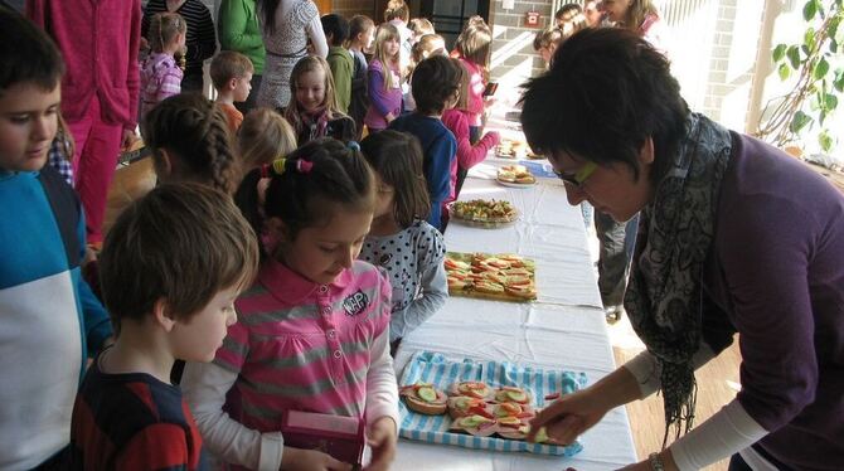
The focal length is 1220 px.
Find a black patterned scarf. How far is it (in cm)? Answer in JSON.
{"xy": [678, 265], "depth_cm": 225.0}
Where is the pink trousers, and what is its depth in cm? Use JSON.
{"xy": [95, 165], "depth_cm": 443.7}
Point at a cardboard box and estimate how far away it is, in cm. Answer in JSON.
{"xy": [325, 435], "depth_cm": 229.3}
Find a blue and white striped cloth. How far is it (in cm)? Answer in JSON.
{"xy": [494, 379], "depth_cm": 279.1}
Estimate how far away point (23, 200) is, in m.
2.317
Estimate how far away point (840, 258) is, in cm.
212.0
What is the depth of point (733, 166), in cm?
215.7
